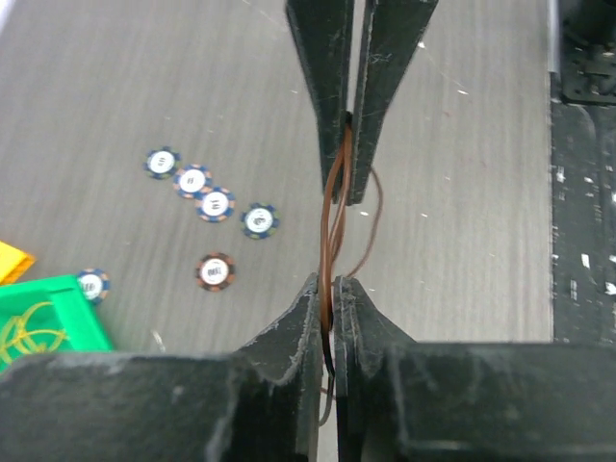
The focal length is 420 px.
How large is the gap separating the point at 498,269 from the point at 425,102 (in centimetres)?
20.6

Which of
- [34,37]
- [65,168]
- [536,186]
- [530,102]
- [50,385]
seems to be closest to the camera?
[50,385]

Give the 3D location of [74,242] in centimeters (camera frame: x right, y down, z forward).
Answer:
(-25.0, 1.2, 46.8)

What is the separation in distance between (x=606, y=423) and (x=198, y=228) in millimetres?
447

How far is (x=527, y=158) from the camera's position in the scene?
1.408 ft

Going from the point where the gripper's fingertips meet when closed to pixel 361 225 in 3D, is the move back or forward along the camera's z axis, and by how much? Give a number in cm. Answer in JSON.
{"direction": "forward", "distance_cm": 28.2}

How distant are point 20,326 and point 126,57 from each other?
339 mm

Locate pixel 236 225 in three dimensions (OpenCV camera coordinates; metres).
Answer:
(-0.075, -0.006, 0.449)

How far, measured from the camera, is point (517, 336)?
1.231 ft

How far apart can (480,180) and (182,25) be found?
1.385 feet

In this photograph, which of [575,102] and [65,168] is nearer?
[575,102]

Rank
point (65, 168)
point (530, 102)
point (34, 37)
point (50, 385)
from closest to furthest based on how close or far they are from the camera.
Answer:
1. point (50, 385)
2. point (530, 102)
3. point (65, 168)
4. point (34, 37)

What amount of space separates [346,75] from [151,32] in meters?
0.524

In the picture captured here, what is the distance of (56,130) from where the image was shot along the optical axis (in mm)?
519

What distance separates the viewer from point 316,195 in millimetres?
448

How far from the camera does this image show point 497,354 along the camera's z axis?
1.29 inches

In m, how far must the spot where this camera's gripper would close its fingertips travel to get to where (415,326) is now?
0.270

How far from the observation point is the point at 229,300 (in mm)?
424

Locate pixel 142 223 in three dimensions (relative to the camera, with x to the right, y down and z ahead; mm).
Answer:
(-177, -8, 464)

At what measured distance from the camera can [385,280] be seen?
40.9 cm

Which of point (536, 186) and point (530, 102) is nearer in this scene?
point (536, 186)

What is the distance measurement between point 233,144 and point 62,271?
0.226 m

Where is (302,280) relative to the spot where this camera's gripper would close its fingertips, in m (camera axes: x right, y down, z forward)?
(-0.014, 0.031, 0.272)

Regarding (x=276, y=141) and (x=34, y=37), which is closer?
(x=276, y=141)

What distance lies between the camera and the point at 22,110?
0.536 m

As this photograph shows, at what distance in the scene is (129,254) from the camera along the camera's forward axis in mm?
455

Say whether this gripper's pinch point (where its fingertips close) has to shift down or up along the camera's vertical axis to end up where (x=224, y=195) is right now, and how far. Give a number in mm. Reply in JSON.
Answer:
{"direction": "up", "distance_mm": 57}
